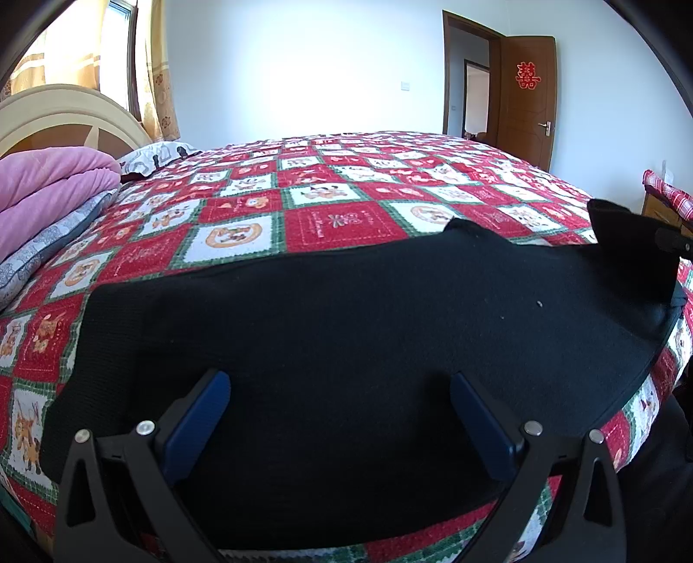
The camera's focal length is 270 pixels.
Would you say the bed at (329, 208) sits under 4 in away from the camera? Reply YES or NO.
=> NO
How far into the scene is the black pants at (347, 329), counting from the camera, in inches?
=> 4.5 in
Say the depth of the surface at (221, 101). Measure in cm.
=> 156.5 cm
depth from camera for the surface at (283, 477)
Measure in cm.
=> 7.5 cm
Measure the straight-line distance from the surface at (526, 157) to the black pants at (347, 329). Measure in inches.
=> 118.6 in
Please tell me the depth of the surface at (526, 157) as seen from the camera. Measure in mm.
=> 1934 mm
